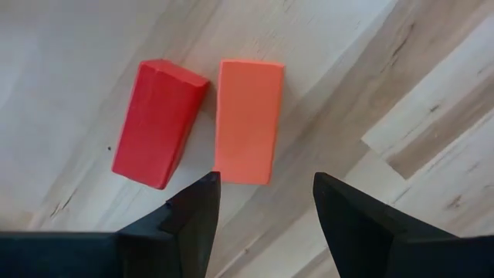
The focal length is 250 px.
**Question:** If the gripper needs to reach the red block at pixel column 160, row 123, does it go right or left from the camera's viewpoint?
**Answer:** left

**Question:** After turning this image a quarter turn counterclockwise, is the red block at pixel column 160, row 123 above or below the salmon block at pixel column 248, row 121?
**Answer:** below

